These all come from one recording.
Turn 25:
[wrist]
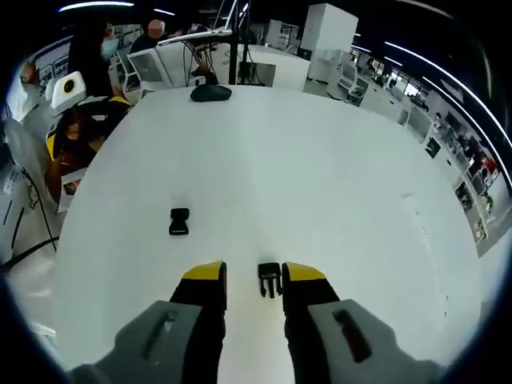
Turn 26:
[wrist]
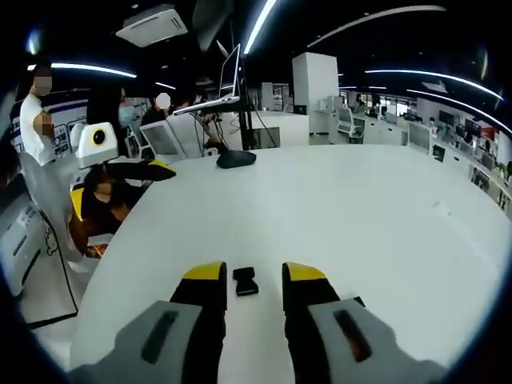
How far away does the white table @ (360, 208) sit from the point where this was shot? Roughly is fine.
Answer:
9 inches, roughly.
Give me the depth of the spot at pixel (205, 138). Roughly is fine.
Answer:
Around 48 inches.
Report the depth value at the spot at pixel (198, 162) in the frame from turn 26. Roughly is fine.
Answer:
19 inches, roughly.
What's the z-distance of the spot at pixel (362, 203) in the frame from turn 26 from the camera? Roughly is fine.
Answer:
The camera is 9 inches from the spot at pixel (362, 203) in the frame from turn 26.
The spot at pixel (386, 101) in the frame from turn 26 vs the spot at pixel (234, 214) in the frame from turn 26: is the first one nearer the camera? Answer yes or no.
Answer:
no
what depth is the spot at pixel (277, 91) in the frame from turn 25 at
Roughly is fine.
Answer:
The camera is 18 inches from the spot at pixel (277, 91) in the frame from turn 25.
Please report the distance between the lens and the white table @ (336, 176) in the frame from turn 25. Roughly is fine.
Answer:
Close to 9 inches.
